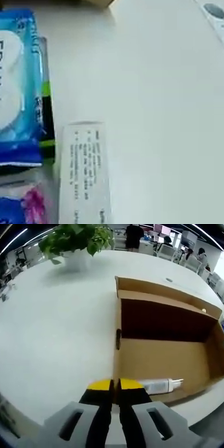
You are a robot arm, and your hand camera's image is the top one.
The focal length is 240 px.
Compare the table at x=200, y=130 with the point at x=183, y=22: which one is closer to the camera? Reply in plain English. The table at x=200, y=130, by the look of it.
Which object, the white printed carton at x=85, y=216 or the point at x=169, y=72, has more distance to the camera? Reply in plain English. Looks like the point at x=169, y=72.
The point at x=218, y=218 or the point at x=187, y=38, which one's closer? Reply in plain English. The point at x=218, y=218 is the nearer one.
